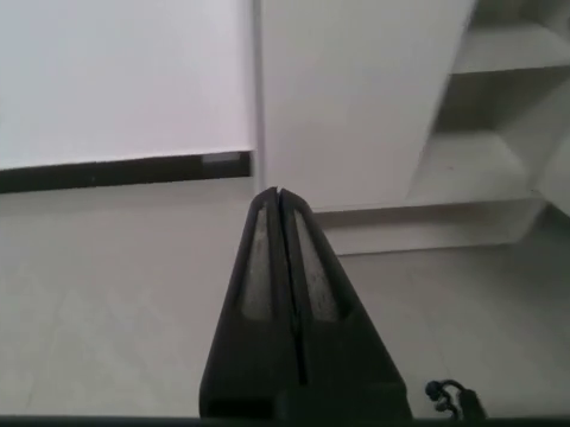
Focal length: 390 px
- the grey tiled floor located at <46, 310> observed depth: 57.3 cm
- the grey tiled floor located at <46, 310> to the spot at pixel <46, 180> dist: 27.8 cm
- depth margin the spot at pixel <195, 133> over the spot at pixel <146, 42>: 12.1 cm
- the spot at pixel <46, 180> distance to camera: 71.9 cm
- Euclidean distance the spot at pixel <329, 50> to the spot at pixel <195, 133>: 37.2 cm
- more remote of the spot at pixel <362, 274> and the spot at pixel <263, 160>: The spot at pixel <362, 274>
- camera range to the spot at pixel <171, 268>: 63.5 cm
